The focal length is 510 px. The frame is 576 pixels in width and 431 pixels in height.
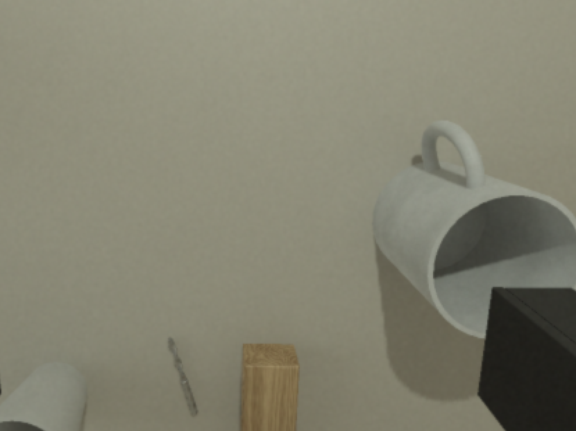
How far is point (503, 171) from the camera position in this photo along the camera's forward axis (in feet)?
1.324

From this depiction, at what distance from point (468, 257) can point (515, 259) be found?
0.048 meters

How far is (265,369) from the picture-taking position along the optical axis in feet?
1.255

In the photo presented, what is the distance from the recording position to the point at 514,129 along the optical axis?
396 millimetres

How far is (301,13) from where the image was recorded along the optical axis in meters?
0.356

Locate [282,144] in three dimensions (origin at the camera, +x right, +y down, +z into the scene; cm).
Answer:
(-0.5, -5.3, 37.8)

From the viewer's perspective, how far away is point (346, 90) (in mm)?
374

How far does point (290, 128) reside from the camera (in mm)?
375

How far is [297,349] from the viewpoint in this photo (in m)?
0.421

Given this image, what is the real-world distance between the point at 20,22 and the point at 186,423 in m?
0.340

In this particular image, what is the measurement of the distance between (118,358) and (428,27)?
0.346 m

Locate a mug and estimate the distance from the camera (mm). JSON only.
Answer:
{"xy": [478, 239], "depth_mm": 411}

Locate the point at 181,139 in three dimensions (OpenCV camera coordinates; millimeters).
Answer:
(-79, -56, 367)

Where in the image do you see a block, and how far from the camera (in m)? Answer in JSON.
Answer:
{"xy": [268, 413], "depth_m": 0.392}

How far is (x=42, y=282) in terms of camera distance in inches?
14.98
